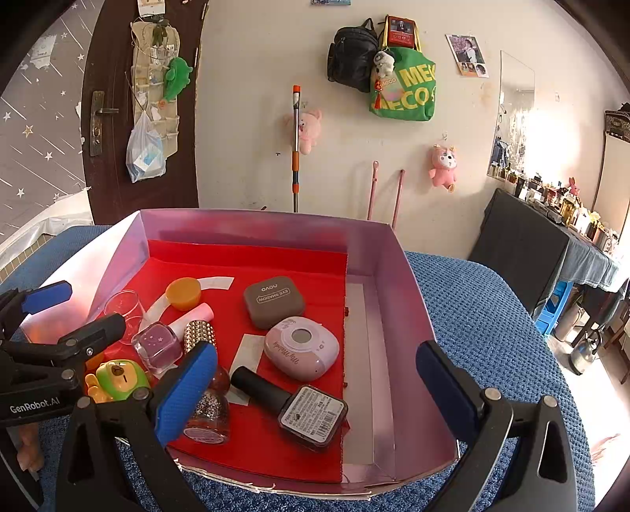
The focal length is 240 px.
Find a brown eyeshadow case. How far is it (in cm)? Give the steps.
Position in the image: (274, 301)
Opposite edges: (248, 312), (298, 290)
Size in the image = √((298 − 248)² + (312 − 290)²) = 55 px
Real size ≈ 4.7 cm
Distance = focal length × real size / size in the image = 240 × 4.7 / 55 = 20.5 cm
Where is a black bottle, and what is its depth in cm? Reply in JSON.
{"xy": [293, 406], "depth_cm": 12.5}
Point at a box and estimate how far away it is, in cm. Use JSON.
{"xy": [394, 276], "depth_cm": 20.0}
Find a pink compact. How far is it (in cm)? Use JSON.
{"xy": [301, 349], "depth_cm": 15.4}
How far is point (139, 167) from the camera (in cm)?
69.1
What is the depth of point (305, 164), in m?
1.206
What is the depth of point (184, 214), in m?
0.249
